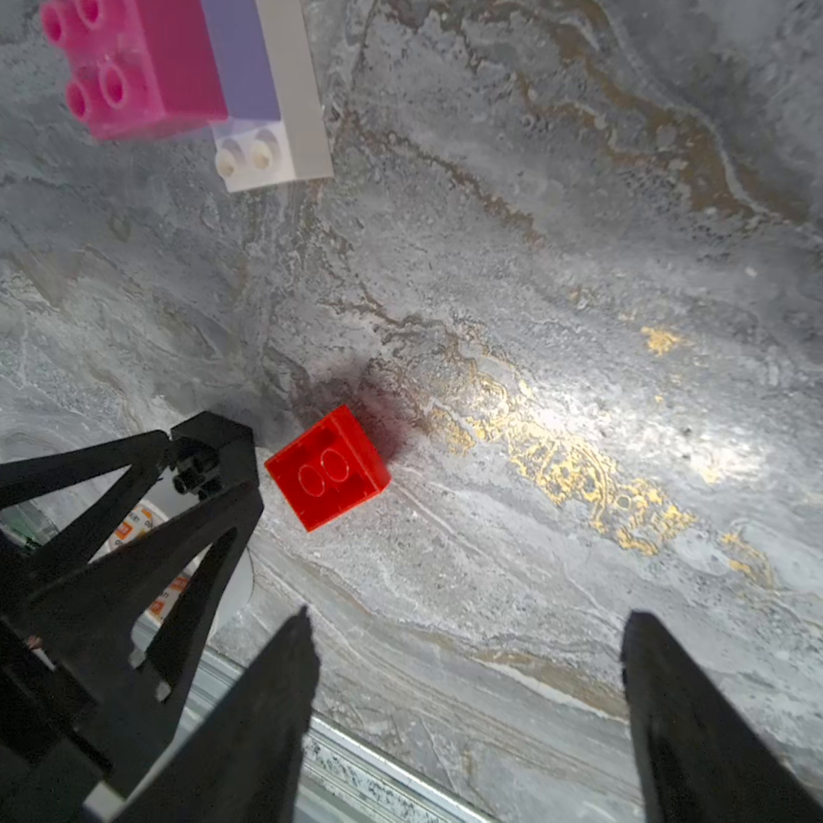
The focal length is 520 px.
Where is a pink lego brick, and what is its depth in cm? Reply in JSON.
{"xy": [124, 23], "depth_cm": 11.9}
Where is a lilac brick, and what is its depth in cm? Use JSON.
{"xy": [232, 17], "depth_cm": 14.1}
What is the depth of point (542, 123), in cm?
14.1
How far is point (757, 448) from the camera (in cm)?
14.3
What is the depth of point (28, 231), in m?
0.269
